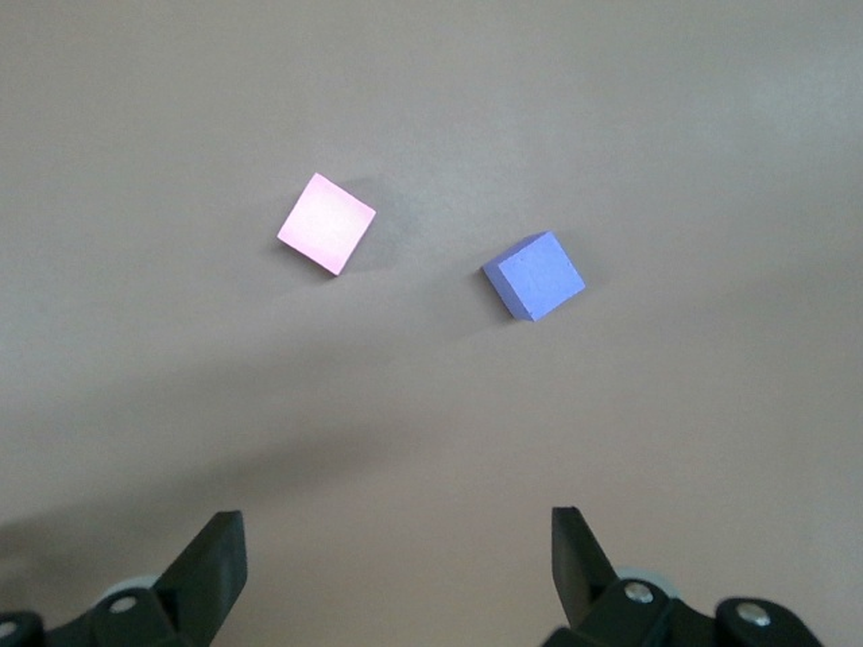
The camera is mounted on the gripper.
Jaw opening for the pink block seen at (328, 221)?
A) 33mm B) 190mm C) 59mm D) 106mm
C) 59mm
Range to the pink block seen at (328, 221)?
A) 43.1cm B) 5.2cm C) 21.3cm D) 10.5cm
A) 43.1cm
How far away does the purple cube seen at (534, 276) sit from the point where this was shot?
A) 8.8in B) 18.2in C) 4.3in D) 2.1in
B) 18.2in
